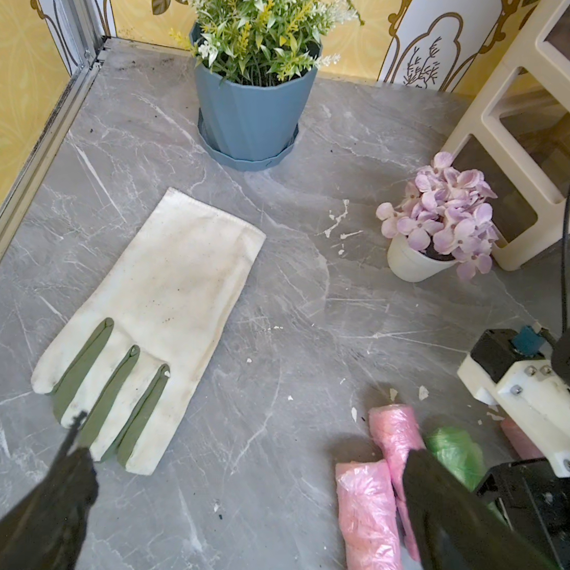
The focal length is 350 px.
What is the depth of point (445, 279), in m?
0.391
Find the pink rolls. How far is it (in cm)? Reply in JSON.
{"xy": [365, 513], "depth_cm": 26.3}
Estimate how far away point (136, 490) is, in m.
0.288
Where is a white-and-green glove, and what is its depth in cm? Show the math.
Pixel: (152, 314)
Opposite edges: (85, 300), (209, 359)
Apparent span = sqrt((209 - 85)**2 + (359 - 300)**2) = 137 px
Actual span ~ 13.5 cm
Distance from the camera = focal length * actual span / apparent span = 350 * 13.5 / 137 = 34.5 cm
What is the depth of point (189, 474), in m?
0.296
